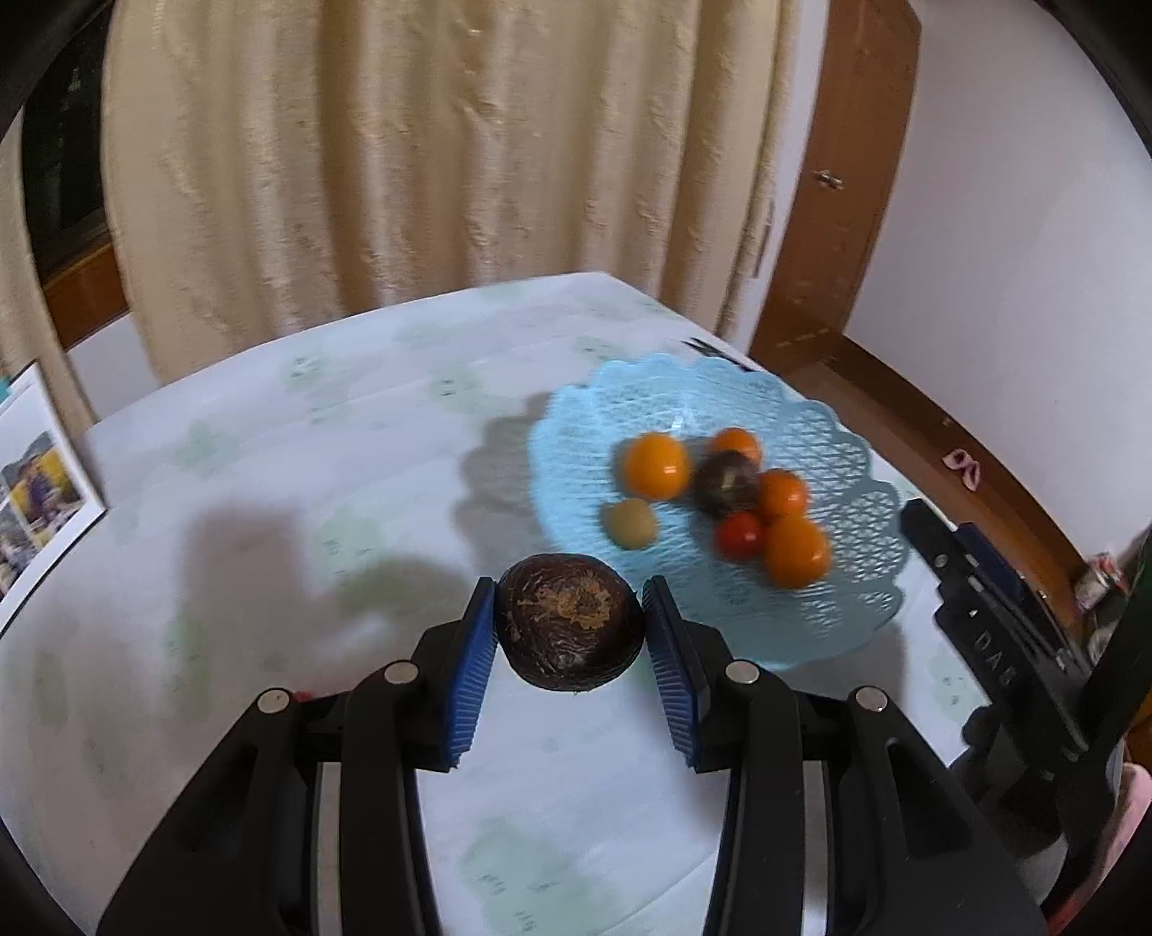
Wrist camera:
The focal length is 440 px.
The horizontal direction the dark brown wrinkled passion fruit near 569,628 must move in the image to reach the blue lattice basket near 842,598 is right.
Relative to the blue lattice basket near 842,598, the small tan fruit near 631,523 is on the left in the image.
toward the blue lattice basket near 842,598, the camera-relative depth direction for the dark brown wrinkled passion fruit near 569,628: farther
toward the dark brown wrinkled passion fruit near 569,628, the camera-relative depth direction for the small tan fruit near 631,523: closer
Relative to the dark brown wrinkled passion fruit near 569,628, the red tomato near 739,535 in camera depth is farther.
